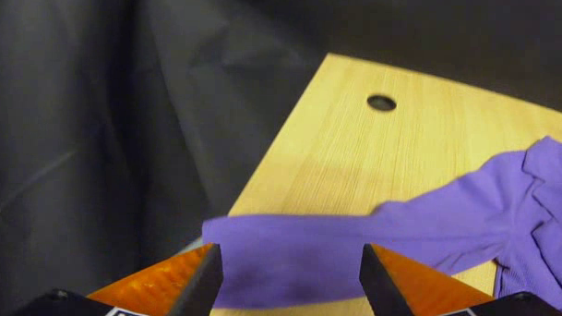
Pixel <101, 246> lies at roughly 596 millimetres from the camera.
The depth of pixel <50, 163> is 436 millimetres.
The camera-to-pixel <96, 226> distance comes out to 571 millimetres.
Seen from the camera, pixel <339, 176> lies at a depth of 403 millimetres.
